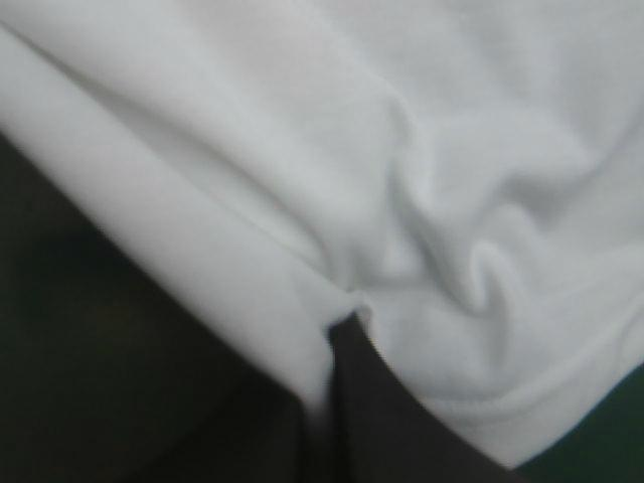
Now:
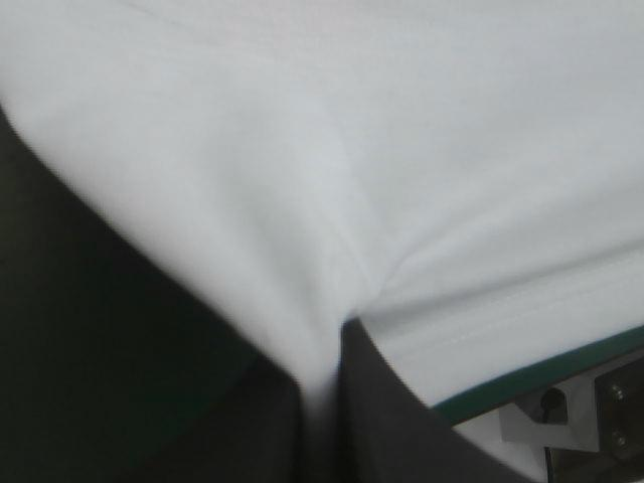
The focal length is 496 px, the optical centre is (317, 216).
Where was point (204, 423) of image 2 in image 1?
on the gripper
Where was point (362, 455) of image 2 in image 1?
on the gripper
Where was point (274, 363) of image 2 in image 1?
on the gripper
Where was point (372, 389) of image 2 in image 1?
on the gripper
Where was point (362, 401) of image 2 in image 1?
on the gripper
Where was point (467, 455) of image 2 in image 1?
on the gripper
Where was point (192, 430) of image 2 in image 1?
on the gripper
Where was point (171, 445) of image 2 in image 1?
on the gripper
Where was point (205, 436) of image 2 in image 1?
on the gripper
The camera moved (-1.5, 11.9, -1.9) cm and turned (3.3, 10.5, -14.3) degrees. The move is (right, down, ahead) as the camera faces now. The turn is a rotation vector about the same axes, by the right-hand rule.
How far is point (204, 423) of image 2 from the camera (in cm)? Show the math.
Match in image 1: it moves with the camera, so can't triangulate
Estimated depth: about 7.3 cm
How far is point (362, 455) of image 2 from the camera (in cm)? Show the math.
Match in image 1: it moves with the camera, so can't triangulate
Estimated depth: about 6.4 cm
